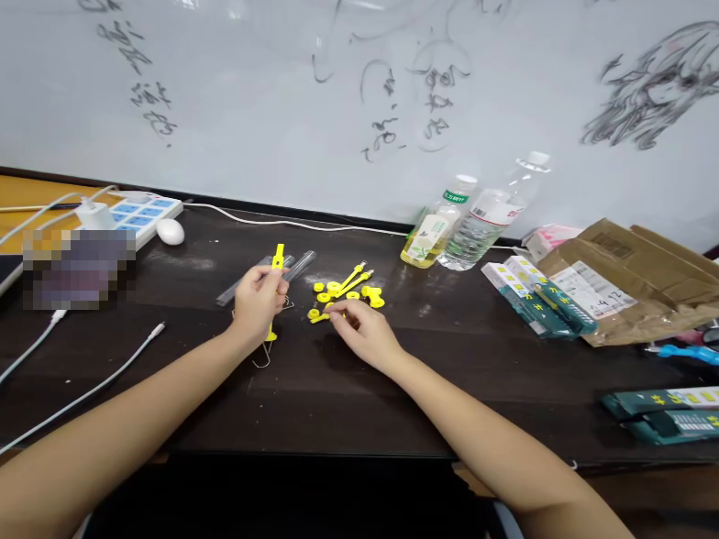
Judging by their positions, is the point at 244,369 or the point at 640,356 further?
the point at 640,356

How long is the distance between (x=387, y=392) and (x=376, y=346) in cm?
8.9

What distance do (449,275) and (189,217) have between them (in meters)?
0.578

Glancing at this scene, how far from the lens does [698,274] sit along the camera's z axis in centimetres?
42.8

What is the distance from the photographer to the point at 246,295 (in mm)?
360

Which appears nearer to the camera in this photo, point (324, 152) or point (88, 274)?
point (88, 274)

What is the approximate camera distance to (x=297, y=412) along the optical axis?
347mm

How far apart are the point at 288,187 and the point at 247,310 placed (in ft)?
1.343

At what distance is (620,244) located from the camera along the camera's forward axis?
1.661 feet

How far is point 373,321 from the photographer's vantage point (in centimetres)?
37.3

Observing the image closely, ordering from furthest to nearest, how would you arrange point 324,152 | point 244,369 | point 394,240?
point 394,240 > point 324,152 > point 244,369

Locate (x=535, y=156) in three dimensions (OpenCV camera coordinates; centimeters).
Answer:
(27.3, -23.2, 45.7)

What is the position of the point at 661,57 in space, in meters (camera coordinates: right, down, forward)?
(0.458, -0.425, 0.438)

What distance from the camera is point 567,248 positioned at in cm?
58.1

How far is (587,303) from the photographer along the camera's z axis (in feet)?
1.821

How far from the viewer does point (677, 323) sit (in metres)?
0.480

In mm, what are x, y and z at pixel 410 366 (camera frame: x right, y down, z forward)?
(60, 151, 364)

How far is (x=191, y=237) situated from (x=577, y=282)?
2.424ft

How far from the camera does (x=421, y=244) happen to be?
57.3cm

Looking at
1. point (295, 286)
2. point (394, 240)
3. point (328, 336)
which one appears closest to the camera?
point (328, 336)

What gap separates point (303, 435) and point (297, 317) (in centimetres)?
19.1

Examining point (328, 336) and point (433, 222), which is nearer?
point (328, 336)

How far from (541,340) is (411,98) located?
58.4 centimetres
